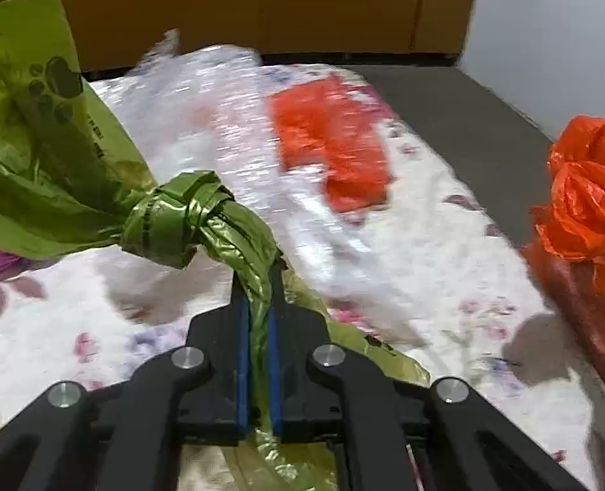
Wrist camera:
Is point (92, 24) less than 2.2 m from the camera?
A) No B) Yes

B

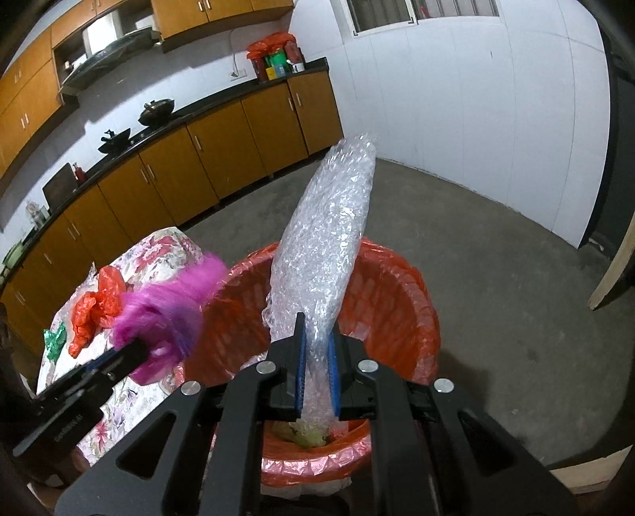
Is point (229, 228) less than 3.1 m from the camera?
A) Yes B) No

A

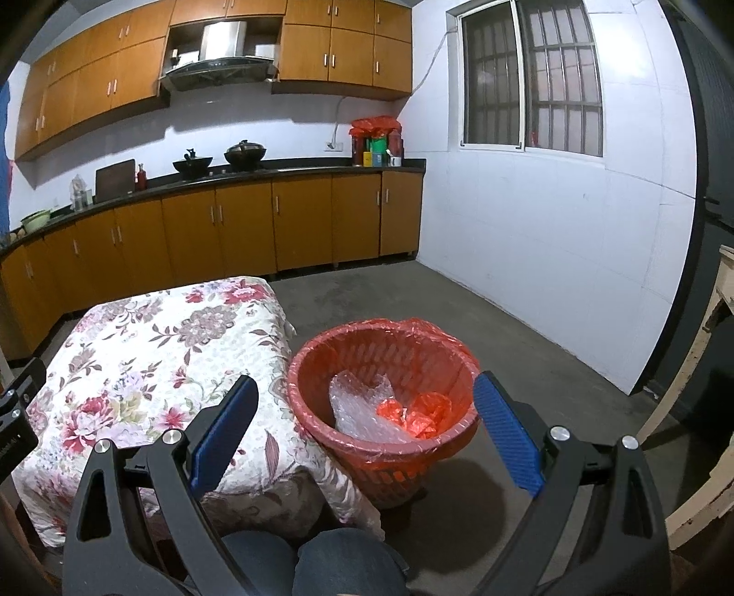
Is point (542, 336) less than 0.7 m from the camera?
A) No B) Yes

A

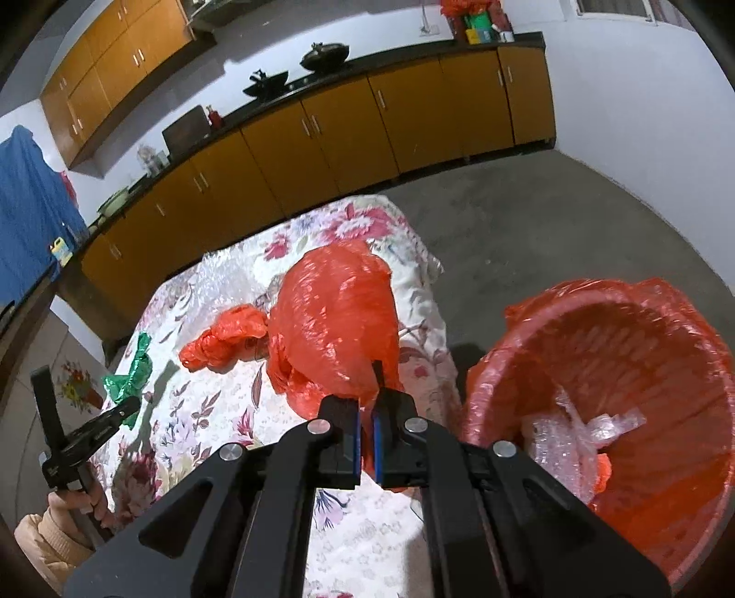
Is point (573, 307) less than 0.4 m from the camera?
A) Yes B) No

A

